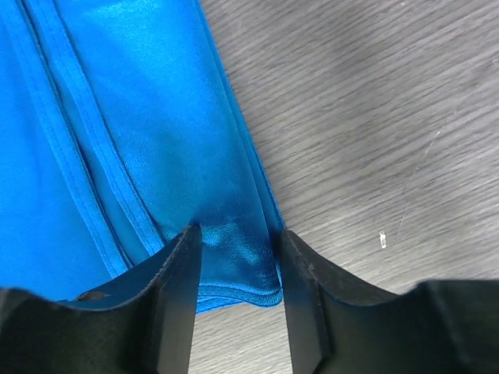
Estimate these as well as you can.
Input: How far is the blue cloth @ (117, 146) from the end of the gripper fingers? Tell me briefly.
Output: Around 6.6 cm to the blue cloth.
